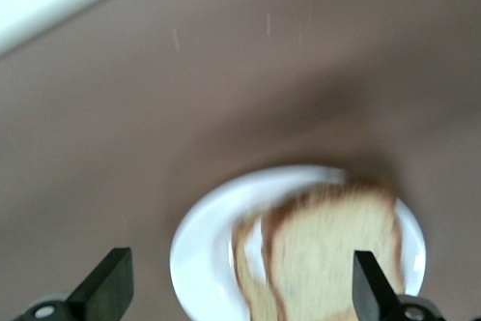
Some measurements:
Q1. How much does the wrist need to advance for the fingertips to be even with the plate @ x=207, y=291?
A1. ~19.1 centimetres

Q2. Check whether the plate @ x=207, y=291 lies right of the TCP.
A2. No

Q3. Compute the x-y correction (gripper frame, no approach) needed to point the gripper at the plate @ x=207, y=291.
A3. 5.0 centimetres left and 13.0 centimetres down

